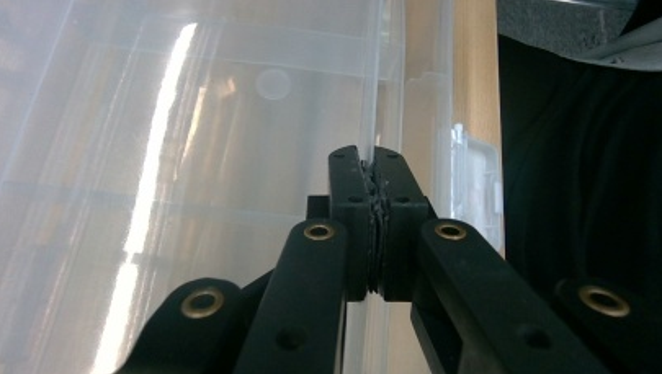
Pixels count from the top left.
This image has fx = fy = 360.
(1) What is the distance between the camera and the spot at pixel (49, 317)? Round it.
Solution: Looks like 20 centimeters.
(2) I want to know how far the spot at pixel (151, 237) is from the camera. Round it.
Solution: It's roughly 21 centimeters from the lens.
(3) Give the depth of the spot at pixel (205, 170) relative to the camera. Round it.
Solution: Approximately 22 centimeters.
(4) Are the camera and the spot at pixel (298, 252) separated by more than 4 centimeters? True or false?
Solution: true
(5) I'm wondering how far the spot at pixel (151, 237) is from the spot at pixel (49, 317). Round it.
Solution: About 7 centimeters.
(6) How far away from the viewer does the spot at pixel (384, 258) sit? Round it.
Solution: It's about 9 centimeters away.
